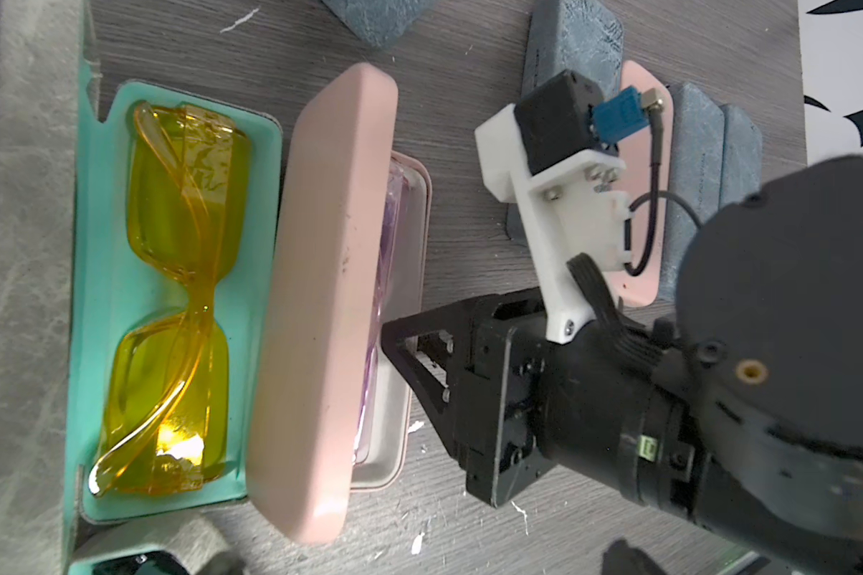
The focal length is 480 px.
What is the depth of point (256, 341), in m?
0.221
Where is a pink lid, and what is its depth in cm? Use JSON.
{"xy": [303, 423], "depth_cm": 16.3}
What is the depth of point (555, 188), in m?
0.181
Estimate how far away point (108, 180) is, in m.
0.182
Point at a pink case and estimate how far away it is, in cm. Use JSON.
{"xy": [643, 295], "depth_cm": 34.9}
